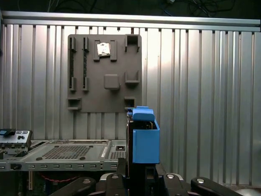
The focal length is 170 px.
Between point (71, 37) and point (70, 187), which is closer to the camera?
point (70, 187)

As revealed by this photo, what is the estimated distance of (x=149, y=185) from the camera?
0.117 meters

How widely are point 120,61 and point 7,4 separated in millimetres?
1436

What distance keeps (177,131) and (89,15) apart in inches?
16.55

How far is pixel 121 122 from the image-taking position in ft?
1.551

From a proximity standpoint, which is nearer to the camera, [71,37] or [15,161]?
[15,161]

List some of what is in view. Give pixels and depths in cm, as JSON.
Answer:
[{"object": "disk", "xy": [145, 140], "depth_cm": 11.5}]

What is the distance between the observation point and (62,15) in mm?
473

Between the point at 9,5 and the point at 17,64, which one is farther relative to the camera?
the point at 9,5

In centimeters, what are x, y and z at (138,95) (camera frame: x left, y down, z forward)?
(-2.3, -0.8, 47.1)

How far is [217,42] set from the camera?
19.24 inches

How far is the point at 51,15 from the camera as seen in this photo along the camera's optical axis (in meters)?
0.472

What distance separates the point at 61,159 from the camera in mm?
307

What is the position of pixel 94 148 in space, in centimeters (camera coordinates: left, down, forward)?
(8.4, 11.6, 37.8)

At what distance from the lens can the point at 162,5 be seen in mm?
1349

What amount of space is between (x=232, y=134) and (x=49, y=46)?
59.1cm

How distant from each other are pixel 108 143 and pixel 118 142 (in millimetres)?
44

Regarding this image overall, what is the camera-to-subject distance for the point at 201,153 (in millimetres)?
478
